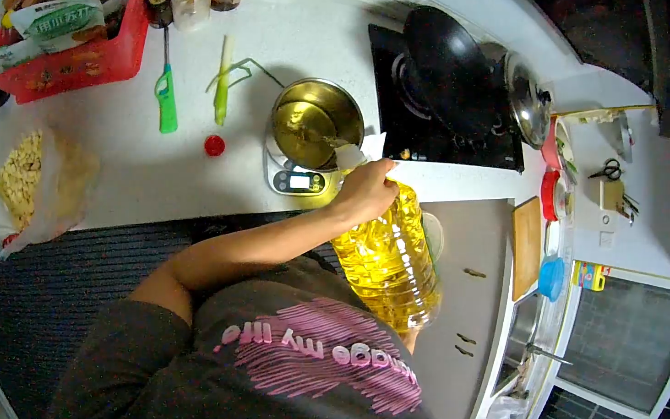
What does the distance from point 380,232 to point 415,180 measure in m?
0.355

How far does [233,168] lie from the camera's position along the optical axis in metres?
0.541

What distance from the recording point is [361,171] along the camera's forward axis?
338mm

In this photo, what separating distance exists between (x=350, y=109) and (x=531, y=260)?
1.111 m

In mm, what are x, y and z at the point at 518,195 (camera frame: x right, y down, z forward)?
(788, -71, 1021)

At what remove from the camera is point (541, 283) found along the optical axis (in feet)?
3.726

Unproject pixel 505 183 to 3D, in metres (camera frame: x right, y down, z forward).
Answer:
(0.663, -0.110, 0.948)

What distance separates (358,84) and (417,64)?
20.2 centimetres

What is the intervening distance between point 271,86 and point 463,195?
2.194 feet

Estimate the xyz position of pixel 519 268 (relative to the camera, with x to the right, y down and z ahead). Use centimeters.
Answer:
(81.0, 24.1, 101.6)

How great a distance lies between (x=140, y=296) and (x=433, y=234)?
1.299m

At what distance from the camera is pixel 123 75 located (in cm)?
41.4

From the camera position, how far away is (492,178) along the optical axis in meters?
0.905

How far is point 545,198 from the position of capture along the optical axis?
1140 millimetres

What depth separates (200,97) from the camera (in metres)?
0.505

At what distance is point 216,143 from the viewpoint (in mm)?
511

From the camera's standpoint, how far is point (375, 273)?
1.515 ft

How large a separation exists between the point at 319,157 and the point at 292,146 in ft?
0.207
